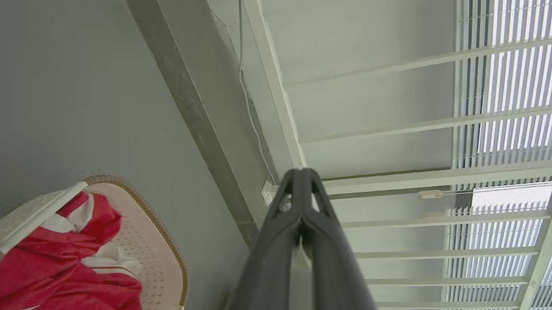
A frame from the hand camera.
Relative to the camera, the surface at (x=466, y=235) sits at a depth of 39.4 inches.
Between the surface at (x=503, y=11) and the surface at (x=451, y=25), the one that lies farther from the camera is the surface at (x=451, y=25).
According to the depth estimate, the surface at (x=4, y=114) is 14.8 inches from the camera.
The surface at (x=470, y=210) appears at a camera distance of 37.6 inches.
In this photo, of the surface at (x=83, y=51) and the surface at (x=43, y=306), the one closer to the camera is the surface at (x=43, y=306).
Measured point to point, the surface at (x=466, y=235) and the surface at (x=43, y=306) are 48.8 inches apart.
